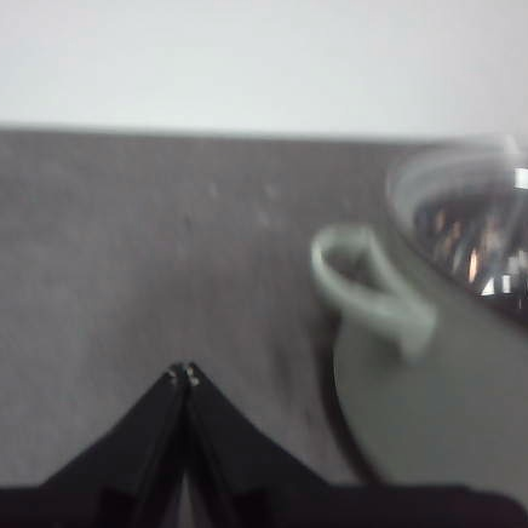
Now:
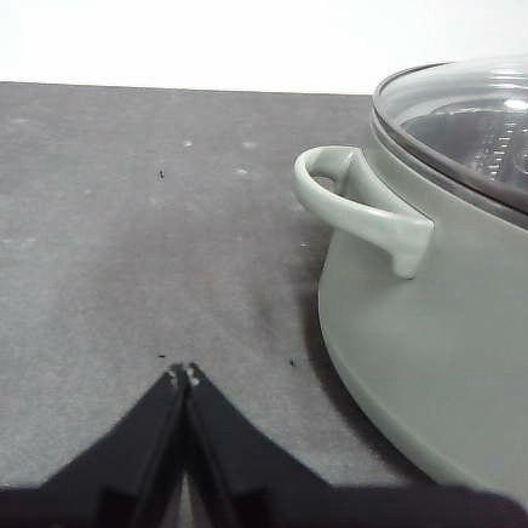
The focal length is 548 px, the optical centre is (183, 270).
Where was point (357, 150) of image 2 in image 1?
[370, 232]
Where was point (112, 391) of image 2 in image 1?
hidden
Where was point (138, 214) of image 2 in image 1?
[165, 265]
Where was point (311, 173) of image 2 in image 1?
[327, 258]
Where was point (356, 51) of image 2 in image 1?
[379, 99]
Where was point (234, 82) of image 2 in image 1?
[259, 128]
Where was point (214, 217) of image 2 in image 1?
[237, 268]
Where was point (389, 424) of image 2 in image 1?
hidden
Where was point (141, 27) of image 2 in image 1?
[171, 76]
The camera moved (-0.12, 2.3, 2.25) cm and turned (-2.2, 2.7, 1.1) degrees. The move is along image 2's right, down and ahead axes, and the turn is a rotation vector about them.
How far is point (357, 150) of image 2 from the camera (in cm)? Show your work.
Same point in image 1: (370, 232)
Lens distortion: small
Without the rotation = (370, 232) rotated by (2.2, -2.7, -1.1) degrees = (341, 208)
Shift in y = 208 - 150 = 58 px
Pixels from centre = 208 - 270 = -62 px
Depth = (focal length * move down - pixels from centre * move ahead) / shift = (548 * 2.3 - (-62) * 2.25) / 58 = (1260.4 - (-139.5)) / 58 = 1399.9 / 58 = 24.1 cm
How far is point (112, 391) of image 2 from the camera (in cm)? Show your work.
Same point in image 1: hidden, so can't triangulate
Depth ≈ 28.5 cm
